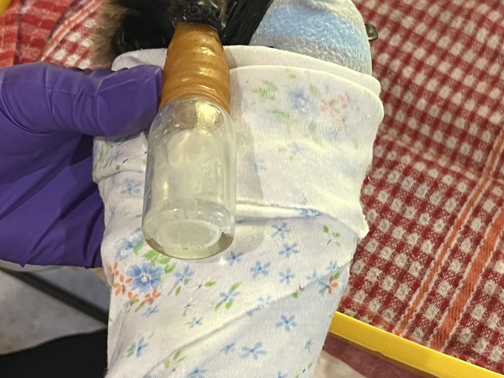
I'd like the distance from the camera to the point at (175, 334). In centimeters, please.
37.4 cm
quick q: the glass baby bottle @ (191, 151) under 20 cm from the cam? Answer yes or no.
No
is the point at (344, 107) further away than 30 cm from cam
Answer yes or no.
Yes
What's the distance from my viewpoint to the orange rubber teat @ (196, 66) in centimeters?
37.5 cm
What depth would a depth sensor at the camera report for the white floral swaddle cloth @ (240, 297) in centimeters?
38.1 cm
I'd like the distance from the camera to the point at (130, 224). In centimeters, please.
39.7 cm
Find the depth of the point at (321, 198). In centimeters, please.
39.8 cm
